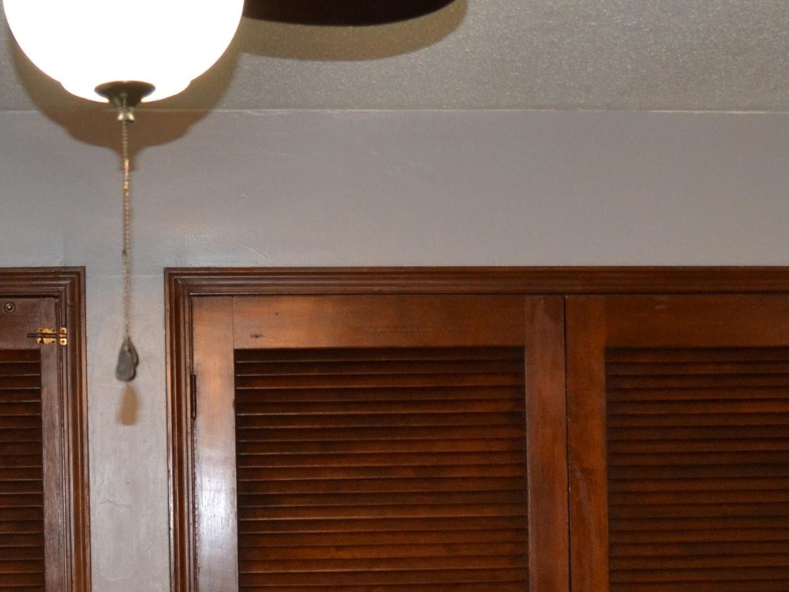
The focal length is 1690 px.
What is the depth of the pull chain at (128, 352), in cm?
185.0
